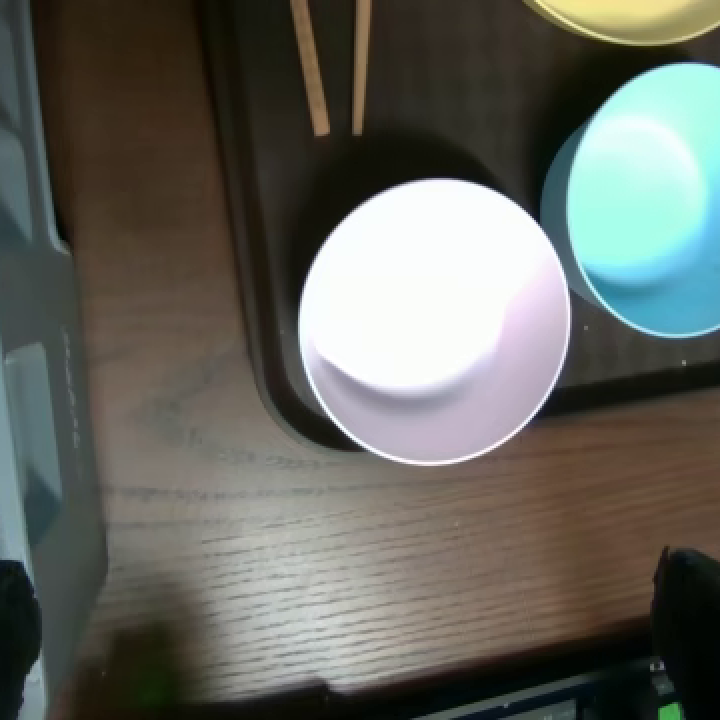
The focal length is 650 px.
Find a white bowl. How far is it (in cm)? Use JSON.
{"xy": [435, 309], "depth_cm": 31.3}
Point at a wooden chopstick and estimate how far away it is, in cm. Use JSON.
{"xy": [315, 69], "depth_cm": 29.0}
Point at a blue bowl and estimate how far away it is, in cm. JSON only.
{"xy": [671, 207], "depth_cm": 33.4}
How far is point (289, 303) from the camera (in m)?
0.305
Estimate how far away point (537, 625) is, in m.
0.357
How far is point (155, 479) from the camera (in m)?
0.305
